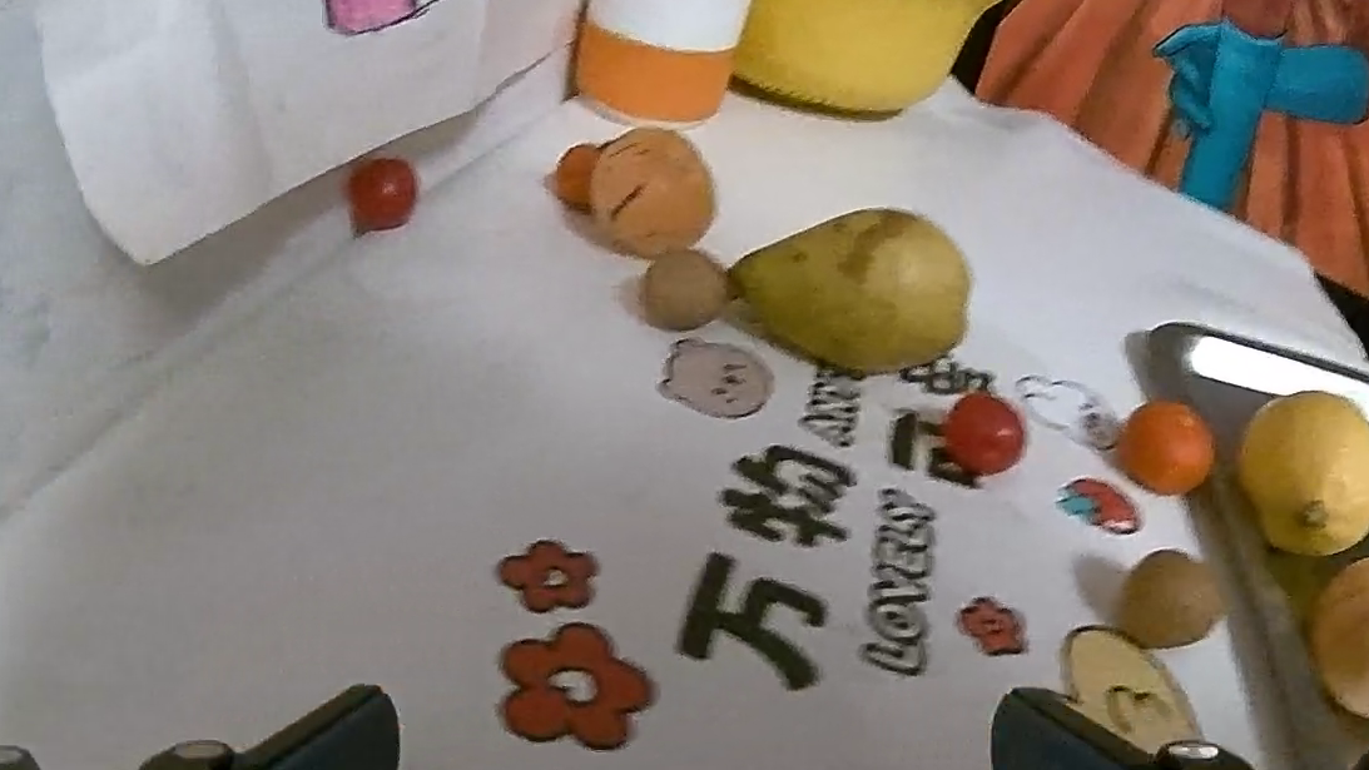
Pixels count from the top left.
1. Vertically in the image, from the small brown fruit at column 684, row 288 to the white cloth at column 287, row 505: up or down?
Down.
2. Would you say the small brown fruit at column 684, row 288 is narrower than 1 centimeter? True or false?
False.
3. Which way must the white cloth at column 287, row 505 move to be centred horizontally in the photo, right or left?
Right.
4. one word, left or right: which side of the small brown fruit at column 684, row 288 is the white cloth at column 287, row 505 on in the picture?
Left.
